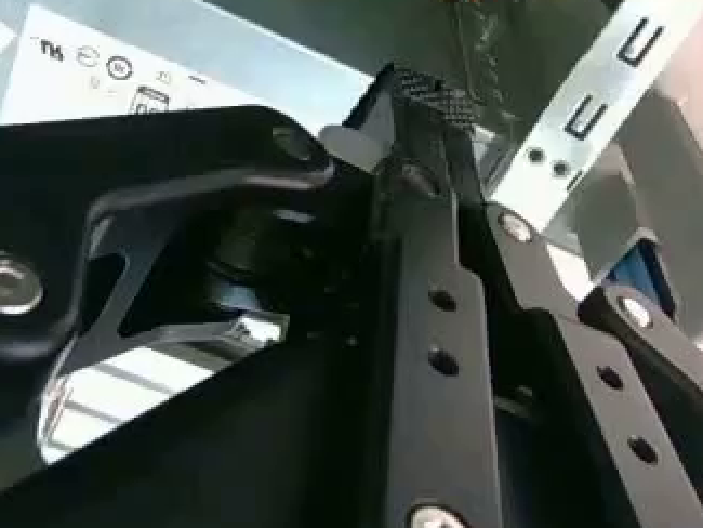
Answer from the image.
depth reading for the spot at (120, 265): 10 cm
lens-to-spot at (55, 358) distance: 7 cm
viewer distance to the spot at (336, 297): 12 cm
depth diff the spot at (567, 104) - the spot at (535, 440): 10 cm
